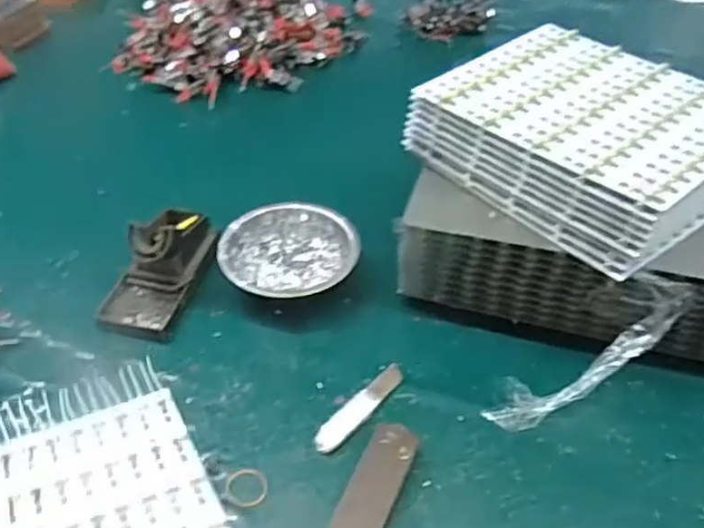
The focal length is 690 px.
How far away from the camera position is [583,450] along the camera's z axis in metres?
0.528

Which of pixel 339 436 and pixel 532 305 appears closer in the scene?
pixel 339 436

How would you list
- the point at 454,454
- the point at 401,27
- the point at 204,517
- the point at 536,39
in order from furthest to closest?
the point at 401,27 → the point at 536,39 → the point at 454,454 → the point at 204,517

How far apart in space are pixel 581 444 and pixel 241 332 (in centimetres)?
29.8

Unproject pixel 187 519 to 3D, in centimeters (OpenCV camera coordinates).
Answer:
(-11.3, 17.5, 44.6)

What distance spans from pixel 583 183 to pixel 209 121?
0.525m

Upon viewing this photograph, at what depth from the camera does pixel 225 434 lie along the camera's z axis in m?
0.526

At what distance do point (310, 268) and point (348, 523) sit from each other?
0.904ft

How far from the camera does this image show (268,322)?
62.2 centimetres

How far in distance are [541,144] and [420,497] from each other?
28.7 cm

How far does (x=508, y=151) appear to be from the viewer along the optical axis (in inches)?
22.55

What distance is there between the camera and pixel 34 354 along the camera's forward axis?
23.10 inches

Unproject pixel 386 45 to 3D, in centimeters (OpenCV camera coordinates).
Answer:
(4.8, -31.8, 107.5)

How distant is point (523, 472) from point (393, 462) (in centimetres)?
10.0

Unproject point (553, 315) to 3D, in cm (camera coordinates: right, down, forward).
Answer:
(17.6, 4.8, 61.9)

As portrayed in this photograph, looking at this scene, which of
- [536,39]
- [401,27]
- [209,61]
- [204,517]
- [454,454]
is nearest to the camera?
[204,517]

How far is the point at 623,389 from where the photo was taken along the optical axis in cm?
56.6

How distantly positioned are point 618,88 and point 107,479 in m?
0.535

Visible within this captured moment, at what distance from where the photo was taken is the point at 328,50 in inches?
40.61

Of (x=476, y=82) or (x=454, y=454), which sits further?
(x=476, y=82)

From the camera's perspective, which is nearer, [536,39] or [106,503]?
[106,503]

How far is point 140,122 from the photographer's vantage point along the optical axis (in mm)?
895

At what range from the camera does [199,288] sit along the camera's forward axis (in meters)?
0.640
